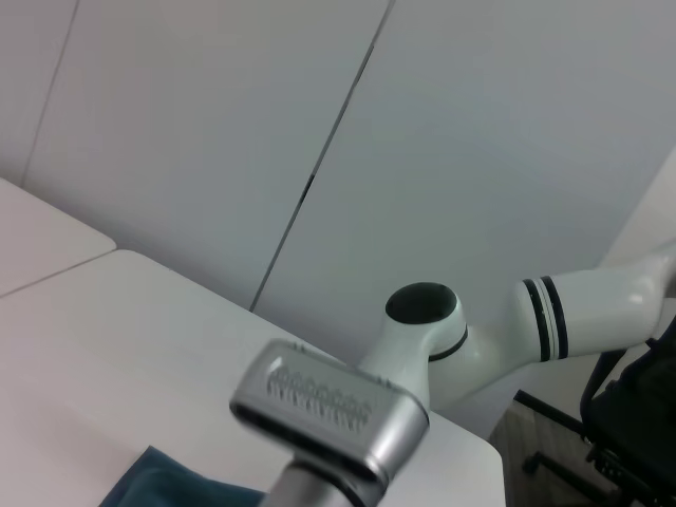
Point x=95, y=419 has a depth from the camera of 57.1 centimetres.
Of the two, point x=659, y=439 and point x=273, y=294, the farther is point x=659, y=439.
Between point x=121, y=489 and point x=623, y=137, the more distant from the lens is point x=623, y=137.
